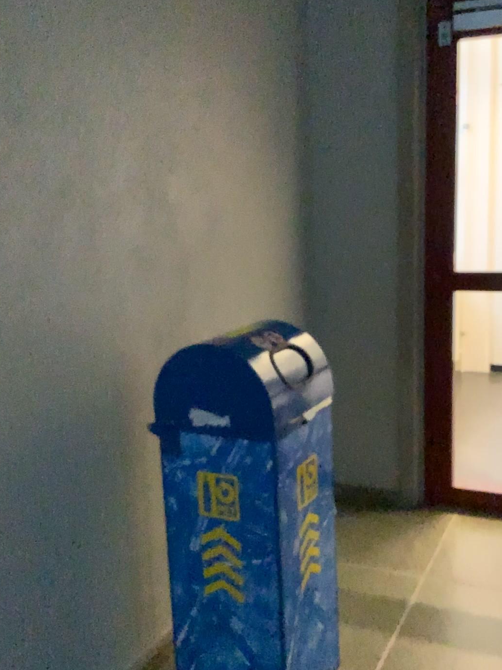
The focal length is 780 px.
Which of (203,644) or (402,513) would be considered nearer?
(203,644)

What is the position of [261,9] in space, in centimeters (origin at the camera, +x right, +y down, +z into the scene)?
(4, -127, 306)

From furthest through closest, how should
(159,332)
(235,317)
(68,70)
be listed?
(235,317) → (159,332) → (68,70)

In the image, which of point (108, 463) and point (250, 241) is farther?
point (250, 241)

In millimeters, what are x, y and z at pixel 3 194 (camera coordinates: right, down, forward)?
(-577, -328, 1842)

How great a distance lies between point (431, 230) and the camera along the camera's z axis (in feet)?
11.1

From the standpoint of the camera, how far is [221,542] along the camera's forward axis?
2121 millimetres

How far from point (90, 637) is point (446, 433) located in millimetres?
1924

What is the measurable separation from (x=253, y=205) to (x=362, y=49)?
0.90 meters

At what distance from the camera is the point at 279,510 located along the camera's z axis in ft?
6.61

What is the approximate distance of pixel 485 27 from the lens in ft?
10.3

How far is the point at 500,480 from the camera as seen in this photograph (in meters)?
3.88

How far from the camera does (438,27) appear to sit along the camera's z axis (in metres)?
3.22

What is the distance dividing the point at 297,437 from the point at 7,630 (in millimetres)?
858

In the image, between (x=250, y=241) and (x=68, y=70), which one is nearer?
(x=68, y=70)

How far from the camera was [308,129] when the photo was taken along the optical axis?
3487 mm

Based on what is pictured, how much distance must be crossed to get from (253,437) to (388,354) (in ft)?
5.43

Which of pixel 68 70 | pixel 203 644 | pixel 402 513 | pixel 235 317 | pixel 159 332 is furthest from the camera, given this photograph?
pixel 402 513

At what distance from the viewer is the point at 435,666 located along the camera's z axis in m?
2.39

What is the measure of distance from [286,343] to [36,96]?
35.2 inches

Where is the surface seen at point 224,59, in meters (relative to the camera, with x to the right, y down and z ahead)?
(-0.09, -0.98, 2.80)

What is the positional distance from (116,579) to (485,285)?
6.89ft

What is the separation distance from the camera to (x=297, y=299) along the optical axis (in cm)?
351
